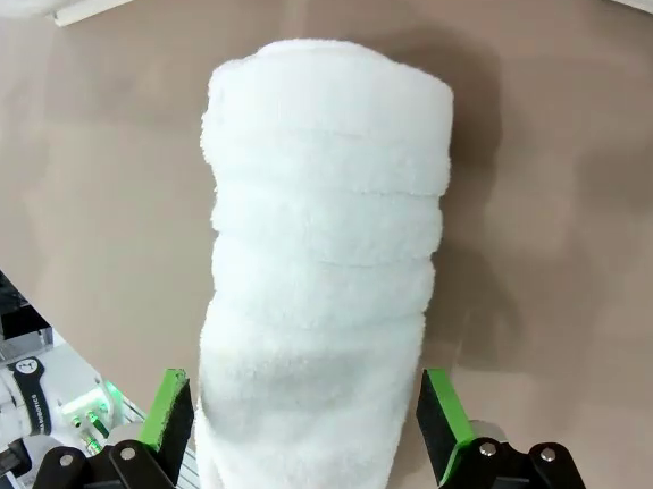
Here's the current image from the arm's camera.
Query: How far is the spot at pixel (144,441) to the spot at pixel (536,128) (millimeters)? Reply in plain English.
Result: Looks like 164 mm.
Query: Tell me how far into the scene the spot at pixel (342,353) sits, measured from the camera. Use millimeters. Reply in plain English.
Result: That's 108 mm.
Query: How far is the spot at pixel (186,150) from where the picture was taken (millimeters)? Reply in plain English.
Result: Maybe 229 mm.
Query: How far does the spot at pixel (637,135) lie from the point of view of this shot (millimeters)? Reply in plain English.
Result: The depth is 118 mm.
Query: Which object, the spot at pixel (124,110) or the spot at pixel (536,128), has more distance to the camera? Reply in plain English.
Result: The spot at pixel (124,110) is further away.
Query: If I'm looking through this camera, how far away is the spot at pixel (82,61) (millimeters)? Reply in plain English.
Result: I'd estimate 284 mm.
